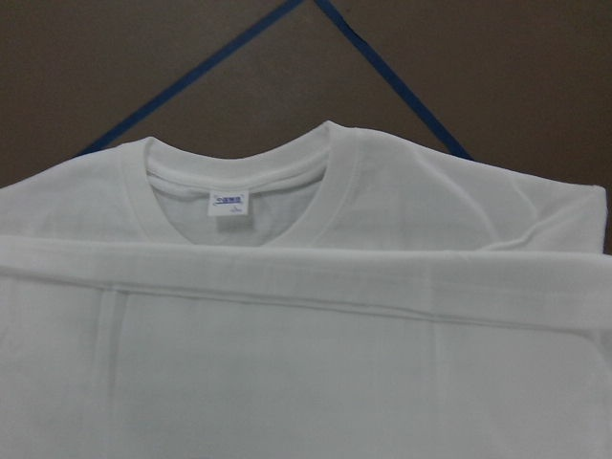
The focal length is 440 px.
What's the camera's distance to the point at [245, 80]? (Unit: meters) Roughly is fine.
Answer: 0.37 m
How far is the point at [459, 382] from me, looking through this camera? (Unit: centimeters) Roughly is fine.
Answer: 30 cm
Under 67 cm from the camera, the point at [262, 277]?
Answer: Yes
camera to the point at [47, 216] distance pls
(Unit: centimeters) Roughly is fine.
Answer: 36 cm
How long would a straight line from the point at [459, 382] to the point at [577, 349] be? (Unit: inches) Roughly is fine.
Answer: 3 in
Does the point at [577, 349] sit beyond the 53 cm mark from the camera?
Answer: No
